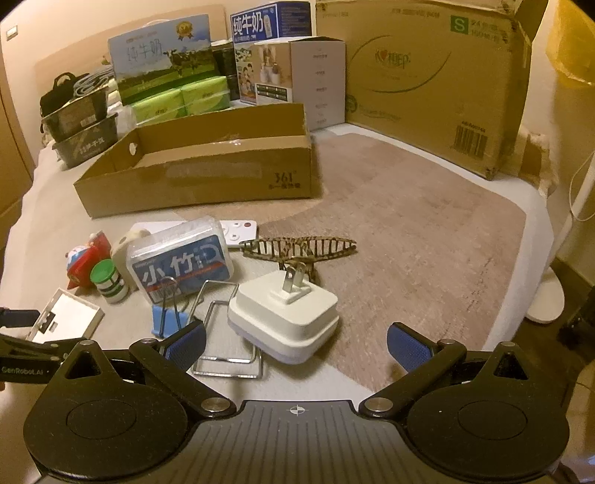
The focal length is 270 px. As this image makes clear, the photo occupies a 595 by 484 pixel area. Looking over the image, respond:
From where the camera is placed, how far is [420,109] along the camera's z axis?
37.9 cm

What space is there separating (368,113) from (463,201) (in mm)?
267

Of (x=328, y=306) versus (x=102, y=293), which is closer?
(x=328, y=306)

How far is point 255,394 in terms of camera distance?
169 millimetres

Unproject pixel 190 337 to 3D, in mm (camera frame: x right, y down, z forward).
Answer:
(-45, 33, 107)

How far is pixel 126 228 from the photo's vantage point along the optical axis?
306 mm

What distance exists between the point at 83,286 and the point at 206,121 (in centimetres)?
34.5

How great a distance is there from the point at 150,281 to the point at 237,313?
0.288 ft

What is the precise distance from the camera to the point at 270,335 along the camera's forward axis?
0.158 m

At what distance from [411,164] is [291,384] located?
0.353 metres

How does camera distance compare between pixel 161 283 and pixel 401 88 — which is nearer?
pixel 161 283

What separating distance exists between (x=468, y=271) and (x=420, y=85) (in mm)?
316

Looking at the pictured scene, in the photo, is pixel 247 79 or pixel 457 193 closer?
pixel 457 193

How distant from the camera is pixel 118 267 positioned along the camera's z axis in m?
0.217

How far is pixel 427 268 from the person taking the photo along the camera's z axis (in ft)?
0.774

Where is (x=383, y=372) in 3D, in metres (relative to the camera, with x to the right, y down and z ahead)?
(0.059, 0.078, 0.172)

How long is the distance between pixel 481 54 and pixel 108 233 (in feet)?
1.856

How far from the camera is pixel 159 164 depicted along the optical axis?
278 mm

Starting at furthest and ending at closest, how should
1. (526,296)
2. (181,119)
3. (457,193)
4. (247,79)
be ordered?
(247,79)
(181,119)
(457,193)
(526,296)

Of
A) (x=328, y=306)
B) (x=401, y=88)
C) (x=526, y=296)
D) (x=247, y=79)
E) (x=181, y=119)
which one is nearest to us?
(x=328, y=306)

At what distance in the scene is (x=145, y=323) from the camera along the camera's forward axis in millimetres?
211

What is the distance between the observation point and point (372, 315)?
20.8cm

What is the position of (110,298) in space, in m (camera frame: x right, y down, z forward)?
(-0.179, 0.039, 0.221)
